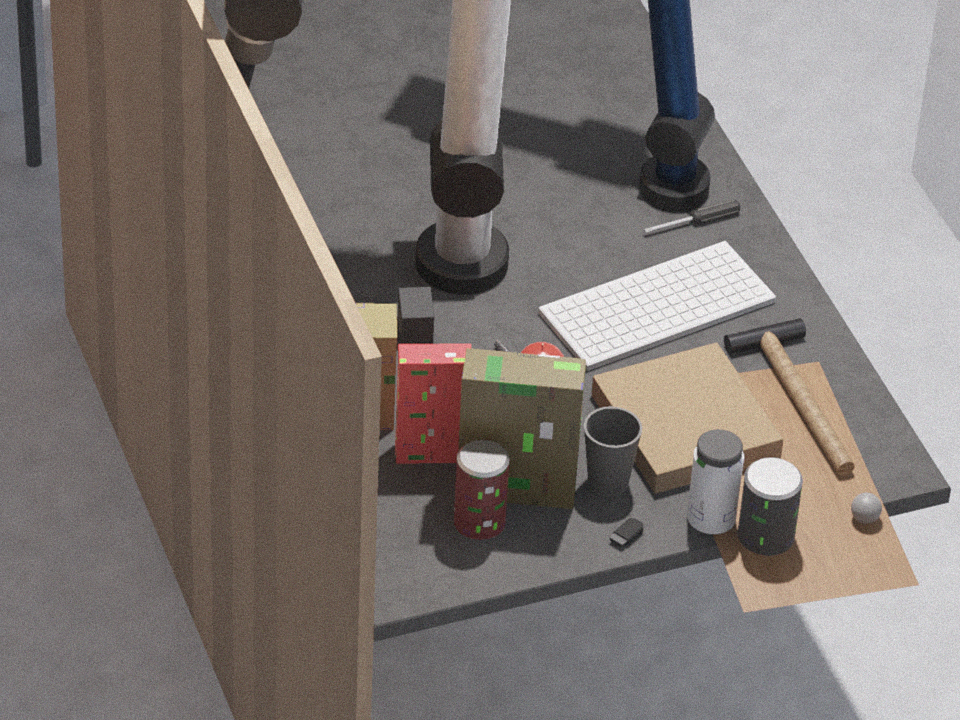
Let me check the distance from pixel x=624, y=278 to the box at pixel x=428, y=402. Somewhere around 0.46 m.
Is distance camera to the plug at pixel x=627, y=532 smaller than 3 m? nope
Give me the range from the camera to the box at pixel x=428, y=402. It's about 4.71 m away.
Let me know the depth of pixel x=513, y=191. I'd say 5.19 m.
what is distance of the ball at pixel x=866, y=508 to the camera It's roughly 4.71 m from the lens.
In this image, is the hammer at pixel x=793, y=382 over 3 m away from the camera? yep
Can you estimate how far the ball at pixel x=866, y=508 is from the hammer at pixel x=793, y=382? Straight line: 0.25 m.
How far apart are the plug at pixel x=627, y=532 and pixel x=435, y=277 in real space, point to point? Estimated: 0.53 m.
